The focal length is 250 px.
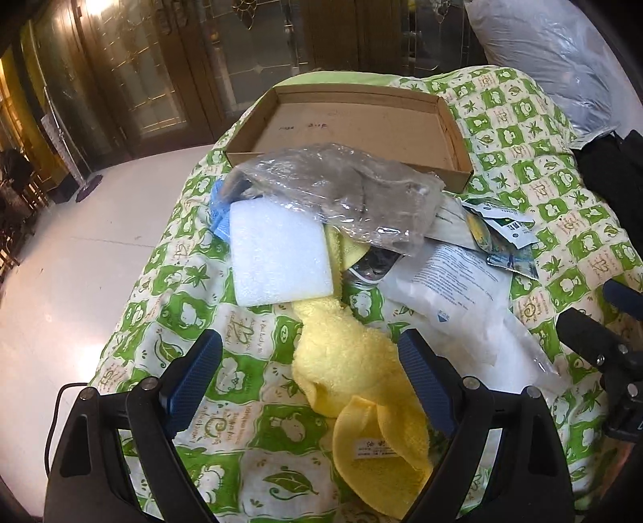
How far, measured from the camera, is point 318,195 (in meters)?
0.165

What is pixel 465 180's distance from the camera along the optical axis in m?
0.231

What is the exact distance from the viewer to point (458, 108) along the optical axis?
0.972 feet

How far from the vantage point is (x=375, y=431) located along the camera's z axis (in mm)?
123

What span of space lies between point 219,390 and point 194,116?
56.67 inches

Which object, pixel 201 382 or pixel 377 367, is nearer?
pixel 201 382

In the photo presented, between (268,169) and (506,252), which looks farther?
(506,252)

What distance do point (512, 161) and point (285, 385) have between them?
1.266 ft

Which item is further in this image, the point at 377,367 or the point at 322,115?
the point at 322,115

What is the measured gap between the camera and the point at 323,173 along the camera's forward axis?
16.9 centimetres

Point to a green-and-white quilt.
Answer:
(181,314)

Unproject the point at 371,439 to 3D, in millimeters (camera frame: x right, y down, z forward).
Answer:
(36, 104, 120)

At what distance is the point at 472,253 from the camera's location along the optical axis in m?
0.209

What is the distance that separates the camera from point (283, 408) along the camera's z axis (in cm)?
13.4

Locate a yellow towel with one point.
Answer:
(354, 374)

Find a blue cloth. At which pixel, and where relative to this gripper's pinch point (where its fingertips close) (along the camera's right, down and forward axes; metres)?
(219,209), offset (-0.079, -0.083, 0.071)

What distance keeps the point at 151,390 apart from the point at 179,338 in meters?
0.107

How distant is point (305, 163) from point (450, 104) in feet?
1.108

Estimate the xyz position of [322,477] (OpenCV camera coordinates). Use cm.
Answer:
(0.6, 11.5, 9.9)

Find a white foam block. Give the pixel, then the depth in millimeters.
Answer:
(279, 256), 172 millimeters

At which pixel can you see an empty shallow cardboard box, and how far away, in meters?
[354,129], 0.316 meters

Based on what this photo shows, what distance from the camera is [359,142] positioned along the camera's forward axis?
298 millimetres
